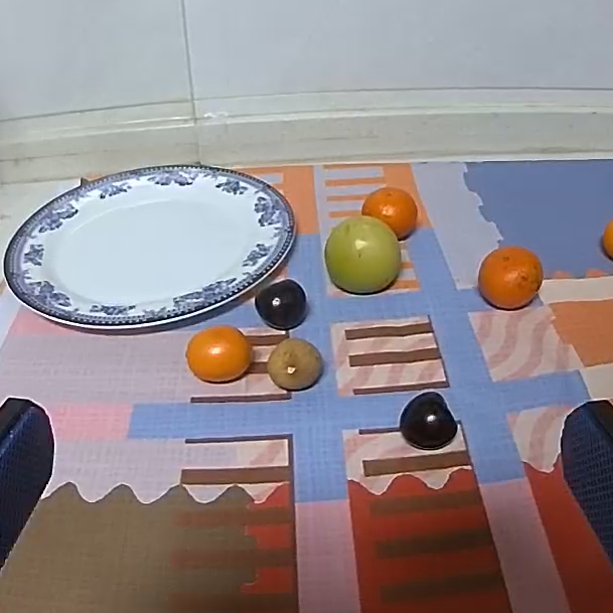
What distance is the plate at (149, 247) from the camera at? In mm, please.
The plate at (149, 247) sits about 447 mm away.

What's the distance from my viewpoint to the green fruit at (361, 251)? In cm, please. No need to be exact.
Close to 38 cm.

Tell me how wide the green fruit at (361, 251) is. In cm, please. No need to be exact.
About 5 cm, judging by the image.

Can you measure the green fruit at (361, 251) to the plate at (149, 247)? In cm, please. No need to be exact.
I'd say 16 cm.

